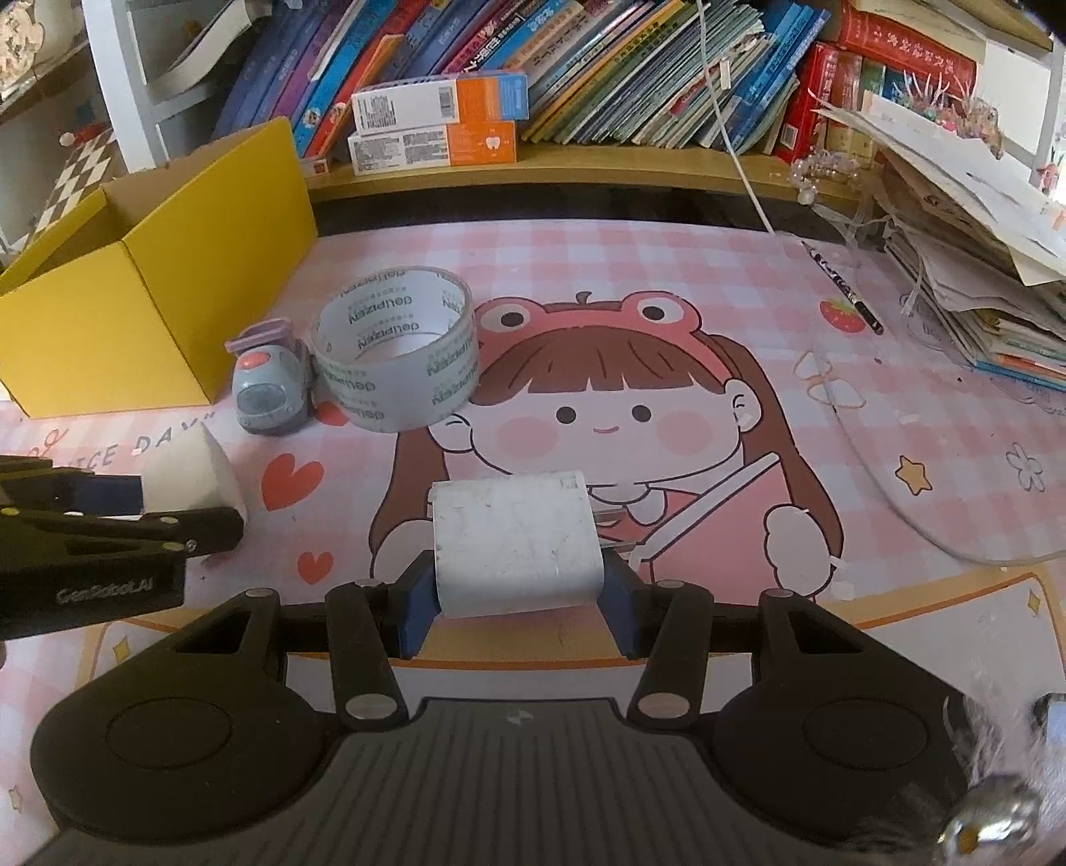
Operator: Which side of the white foam block at (186,473) is the midpoint between the white foam block at (186,473) and the white charger block at (516,545), right or left?
Robot: right
Operator: A point one quarter of the way from the white foam block at (186,473) toward the white charger block at (516,545) lies on which side of the white foam block at (186,473), left or right?
Robot: right
